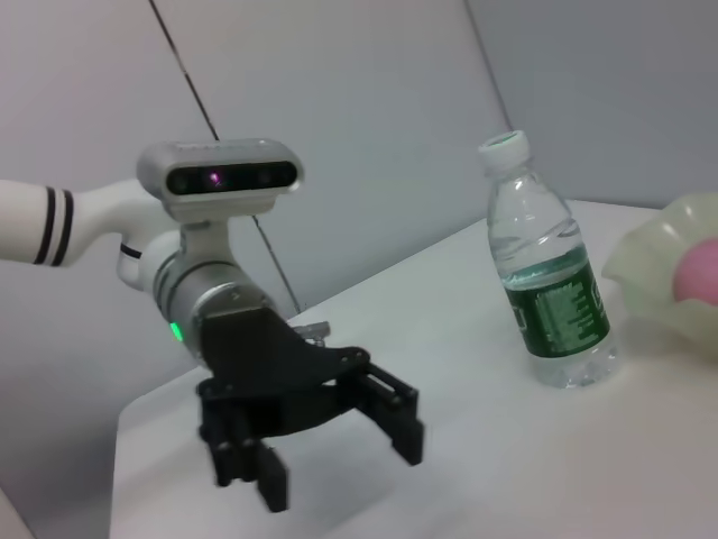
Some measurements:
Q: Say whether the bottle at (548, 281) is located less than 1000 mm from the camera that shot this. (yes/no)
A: yes
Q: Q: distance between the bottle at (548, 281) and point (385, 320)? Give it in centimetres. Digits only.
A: 30
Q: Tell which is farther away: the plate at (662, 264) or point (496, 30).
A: point (496, 30)
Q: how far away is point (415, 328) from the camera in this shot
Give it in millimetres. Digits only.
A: 671
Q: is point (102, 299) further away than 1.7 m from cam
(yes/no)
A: no
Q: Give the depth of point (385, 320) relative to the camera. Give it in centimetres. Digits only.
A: 72
